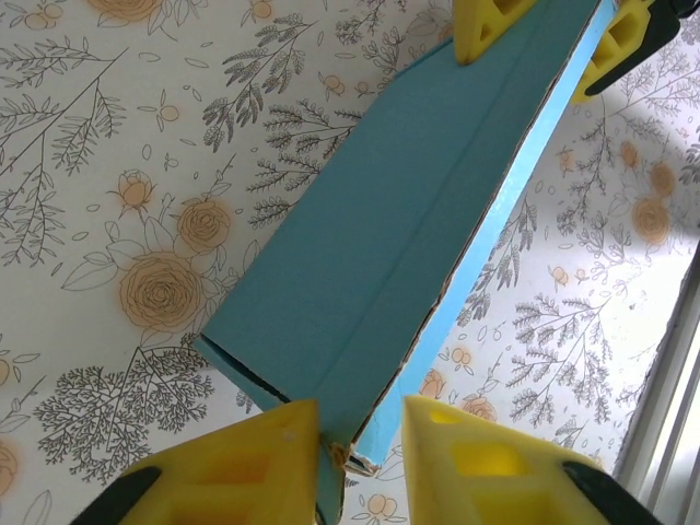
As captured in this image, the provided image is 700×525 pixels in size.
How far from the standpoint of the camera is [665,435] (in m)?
0.309

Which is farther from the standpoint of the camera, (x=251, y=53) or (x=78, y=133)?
(x=251, y=53)

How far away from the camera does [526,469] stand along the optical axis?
6.4 centimetres

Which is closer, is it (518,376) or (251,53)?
(251,53)

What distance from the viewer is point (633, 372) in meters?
0.309

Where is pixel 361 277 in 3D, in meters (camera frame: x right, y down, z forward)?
(0.002, 0.004, 0.125)

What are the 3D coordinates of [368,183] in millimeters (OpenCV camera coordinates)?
(6, -32, 172)

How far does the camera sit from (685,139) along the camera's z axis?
1.200 feet

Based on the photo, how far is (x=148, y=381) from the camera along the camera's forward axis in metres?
0.211

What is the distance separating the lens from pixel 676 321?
33.1 cm

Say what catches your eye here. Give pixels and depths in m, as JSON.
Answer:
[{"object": "box", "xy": [405, 230], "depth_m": 0.124}]

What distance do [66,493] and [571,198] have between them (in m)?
0.353

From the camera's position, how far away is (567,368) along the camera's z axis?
291 mm

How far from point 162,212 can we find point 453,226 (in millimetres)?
173

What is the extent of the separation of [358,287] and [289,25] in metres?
0.213

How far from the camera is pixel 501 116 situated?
0.130 meters

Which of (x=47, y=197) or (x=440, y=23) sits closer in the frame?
(x=47, y=197)

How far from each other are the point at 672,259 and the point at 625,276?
0.055m
